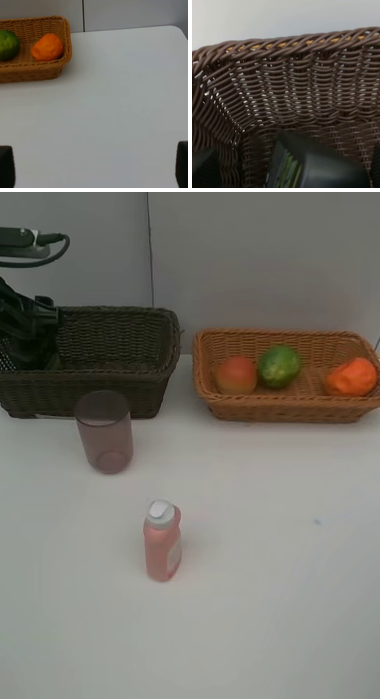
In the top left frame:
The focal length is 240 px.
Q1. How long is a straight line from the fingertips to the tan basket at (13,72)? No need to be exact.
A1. Approx. 0.43 metres

